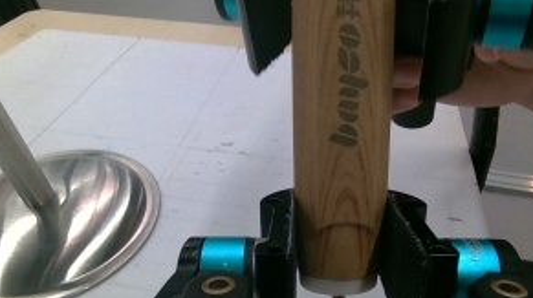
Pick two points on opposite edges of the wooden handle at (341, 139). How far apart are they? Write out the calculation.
Actual size ≈ 1.9 cm
Edge pixels: (295, 139), (387, 139)
Apparent size = 387 - 295 = 92 px
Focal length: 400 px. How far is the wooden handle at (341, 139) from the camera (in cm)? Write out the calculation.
Depth = focal length × actual size / apparent size = 400 × 1.9 / 92 = 8.3 cm
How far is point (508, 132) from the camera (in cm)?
123.0
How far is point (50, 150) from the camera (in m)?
0.332
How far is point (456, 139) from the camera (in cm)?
36.1
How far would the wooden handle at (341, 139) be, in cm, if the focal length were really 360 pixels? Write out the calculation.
Depth = focal length × actual size / apparent size = 360 × 1.9 / 92 = 7.4 cm
